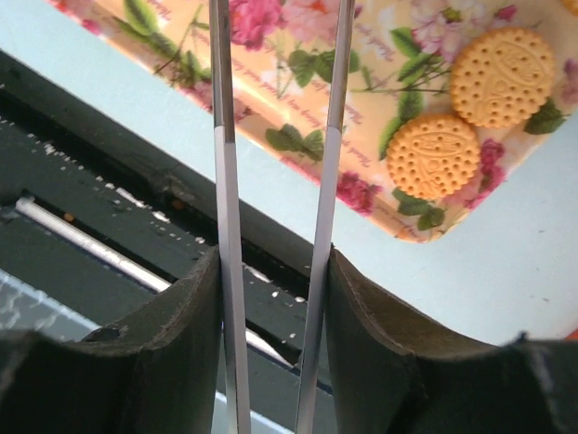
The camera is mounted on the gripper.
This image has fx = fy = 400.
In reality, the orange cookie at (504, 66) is 4.7 cm wide.
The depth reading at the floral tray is 19.6 cm.
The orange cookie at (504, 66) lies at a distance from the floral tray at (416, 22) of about 4.7 cm.
